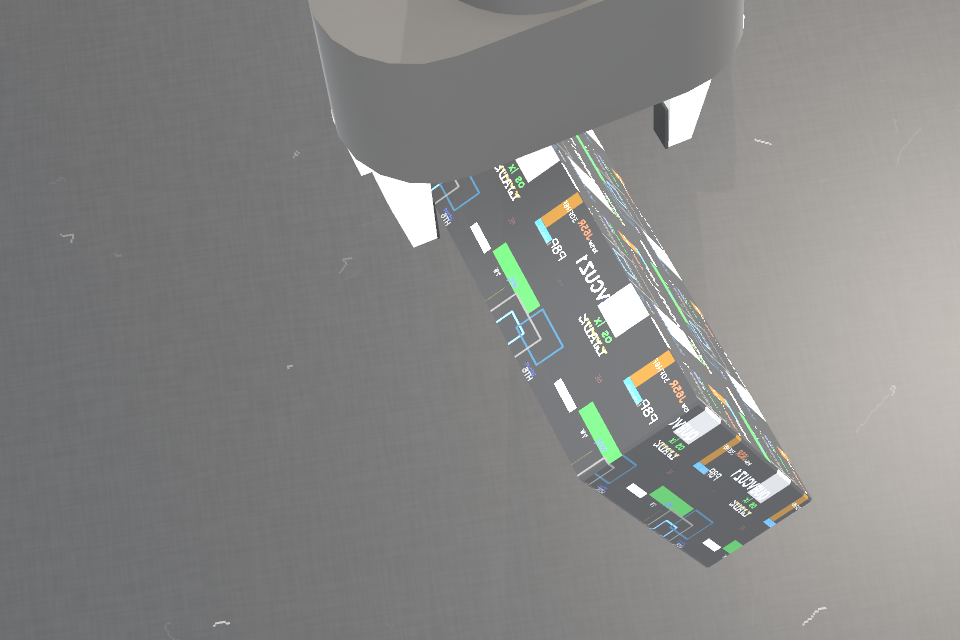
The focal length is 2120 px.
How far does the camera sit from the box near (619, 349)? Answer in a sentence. The box near (619, 349) lies at roughly 0.541 metres from the camera.
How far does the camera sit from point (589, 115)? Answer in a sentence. Point (589, 115) lies at roughly 0.539 metres from the camera.
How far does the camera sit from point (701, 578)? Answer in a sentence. Point (701, 578) lies at roughly 0.753 metres from the camera.
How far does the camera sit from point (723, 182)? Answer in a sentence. Point (723, 182) lies at roughly 0.812 metres from the camera.
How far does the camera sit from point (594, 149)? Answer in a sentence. Point (594, 149) lies at roughly 0.651 metres from the camera.
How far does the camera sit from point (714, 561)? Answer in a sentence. Point (714, 561) lies at roughly 0.604 metres from the camera.
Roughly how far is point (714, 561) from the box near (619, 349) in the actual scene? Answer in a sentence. distance from point (714, 561) to the box near (619, 349) is roughly 0.094 metres
